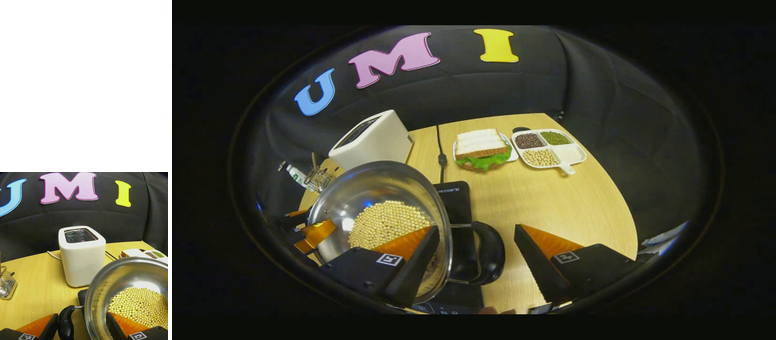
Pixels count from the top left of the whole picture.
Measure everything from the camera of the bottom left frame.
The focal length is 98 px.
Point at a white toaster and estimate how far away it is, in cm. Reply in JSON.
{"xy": [82, 255], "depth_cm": 23.5}
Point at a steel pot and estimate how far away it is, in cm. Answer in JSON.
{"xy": [144, 281], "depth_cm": 22.4}
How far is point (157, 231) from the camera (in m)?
0.658
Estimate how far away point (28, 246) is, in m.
0.568
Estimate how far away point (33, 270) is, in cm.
40.8
